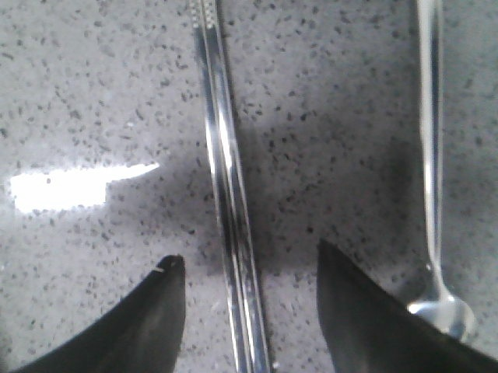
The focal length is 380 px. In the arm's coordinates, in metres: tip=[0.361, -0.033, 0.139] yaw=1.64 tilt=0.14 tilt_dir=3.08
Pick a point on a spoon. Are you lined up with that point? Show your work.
Spoon: pixel (440, 307)
Where the gripper would land: (254, 248)
Offset right in the picture ≈ 0.071 m
Offset up in the picture ≈ -0.027 m
Picture right, in the arm's axes = (cos(yaw), sin(yaw)) = (cos(1.64), sin(1.64)) = (-0.069, 0.998)
Picture up, in the arm's axes = (-sin(yaw), cos(yaw)) = (-0.998, -0.069)
Move = offset right * picture right + offset up * picture up = 0.071 * (-0.069, 0.998) + (-0.027) * (-0.998, -0.069) = (0.022, 0.073) m
Goal = tip + move = (0.361, -0.033) + (0.022, 0.073) = (0.383, 0.040) m
Distance to move = sqrt(0.022^2 + 0.073^2) = 0.076 m
Lined up (within 0.02 m)? 0.076 >= 0.02, so no
